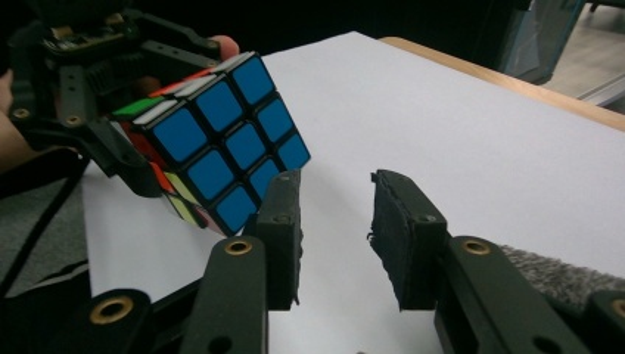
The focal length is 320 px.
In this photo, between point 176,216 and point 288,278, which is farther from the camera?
point 176,216

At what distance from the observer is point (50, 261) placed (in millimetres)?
1083

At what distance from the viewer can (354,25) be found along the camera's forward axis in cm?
142.9

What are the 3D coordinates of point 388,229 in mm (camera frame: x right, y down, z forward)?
(22, 15, 92)

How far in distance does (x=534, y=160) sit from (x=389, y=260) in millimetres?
294

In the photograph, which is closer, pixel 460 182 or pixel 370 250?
pixel 370 250

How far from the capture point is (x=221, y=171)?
13.4 cm

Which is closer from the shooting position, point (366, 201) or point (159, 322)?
point (159, 322)

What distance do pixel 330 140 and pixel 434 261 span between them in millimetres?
285

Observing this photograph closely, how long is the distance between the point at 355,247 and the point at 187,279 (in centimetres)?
12.6

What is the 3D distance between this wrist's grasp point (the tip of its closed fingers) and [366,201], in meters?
0.173

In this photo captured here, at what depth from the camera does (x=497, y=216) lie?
25.8 centimetres

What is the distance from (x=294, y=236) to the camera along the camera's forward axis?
0.247 feet

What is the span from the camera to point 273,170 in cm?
15.2

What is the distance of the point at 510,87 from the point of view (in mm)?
461

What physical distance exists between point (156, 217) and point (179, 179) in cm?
18.2

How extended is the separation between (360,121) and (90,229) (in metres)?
0.294

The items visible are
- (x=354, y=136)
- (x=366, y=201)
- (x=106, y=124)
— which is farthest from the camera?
(x=354, y=136)

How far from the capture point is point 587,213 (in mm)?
255

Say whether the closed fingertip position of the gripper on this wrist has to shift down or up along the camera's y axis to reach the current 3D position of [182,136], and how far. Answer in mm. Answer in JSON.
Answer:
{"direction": "up", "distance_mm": 24}

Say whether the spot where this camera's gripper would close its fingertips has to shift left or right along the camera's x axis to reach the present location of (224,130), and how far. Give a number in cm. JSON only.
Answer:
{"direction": "left", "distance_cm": 4.5}

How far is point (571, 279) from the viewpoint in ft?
0.500

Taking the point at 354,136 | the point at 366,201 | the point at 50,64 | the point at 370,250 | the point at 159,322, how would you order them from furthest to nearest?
the point at 354,136, the point at 366,201, the point at 370,250, the point at 50,64, the point at 159,322

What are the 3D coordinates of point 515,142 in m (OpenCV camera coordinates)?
(0.213, -0.037, 0.332)

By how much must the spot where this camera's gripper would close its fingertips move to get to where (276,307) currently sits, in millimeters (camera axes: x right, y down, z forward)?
(-18, 24, -34)

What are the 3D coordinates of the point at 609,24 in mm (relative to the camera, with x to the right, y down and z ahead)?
(2441, -1255, 2611)

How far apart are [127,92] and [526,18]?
1.743 metres
